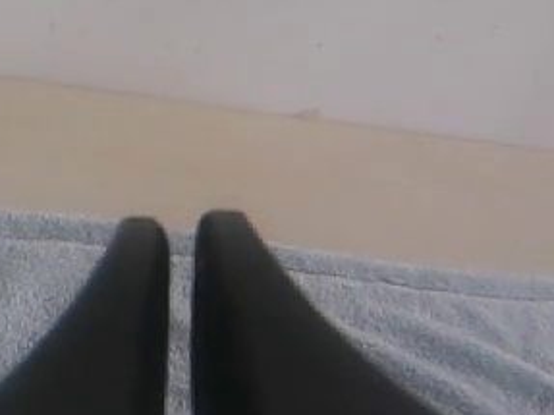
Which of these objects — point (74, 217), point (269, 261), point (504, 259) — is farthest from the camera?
point (504, 259)

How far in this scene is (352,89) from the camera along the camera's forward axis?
0.743 metres

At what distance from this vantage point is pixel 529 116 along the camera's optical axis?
0.810 metres

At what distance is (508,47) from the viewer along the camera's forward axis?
0.751 metres

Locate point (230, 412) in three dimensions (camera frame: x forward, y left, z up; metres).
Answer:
(0.084, 0.004, -0.017)

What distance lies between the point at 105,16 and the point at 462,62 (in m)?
0.285

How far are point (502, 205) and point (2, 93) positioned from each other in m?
0.376

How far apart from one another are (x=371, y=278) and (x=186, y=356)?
0.487 meters

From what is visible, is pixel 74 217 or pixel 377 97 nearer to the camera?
pixel 74 217

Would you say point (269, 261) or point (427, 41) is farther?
point (427, 41)

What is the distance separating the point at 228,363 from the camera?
3.43 inches

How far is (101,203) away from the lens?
1.869 ft

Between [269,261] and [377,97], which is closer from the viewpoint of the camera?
[269,261]

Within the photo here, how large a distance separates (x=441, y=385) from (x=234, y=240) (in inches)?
17.63

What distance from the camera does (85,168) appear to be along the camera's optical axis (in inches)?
23.44

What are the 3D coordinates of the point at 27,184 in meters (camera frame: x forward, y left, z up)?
(0.562, 0.149, 0.013)

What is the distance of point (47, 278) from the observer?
19.63 inches

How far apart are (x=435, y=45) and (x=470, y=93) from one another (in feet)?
0.210

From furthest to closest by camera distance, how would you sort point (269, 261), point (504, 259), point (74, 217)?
point (504, 259)
point (74, 217)
point (269, 261)

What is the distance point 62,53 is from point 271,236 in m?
0.199

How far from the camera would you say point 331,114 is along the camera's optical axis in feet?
2.478

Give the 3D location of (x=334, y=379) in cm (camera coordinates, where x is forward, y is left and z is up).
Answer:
(8.1, -0.5, -1.4)

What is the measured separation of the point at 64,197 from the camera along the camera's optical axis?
561 millimetres
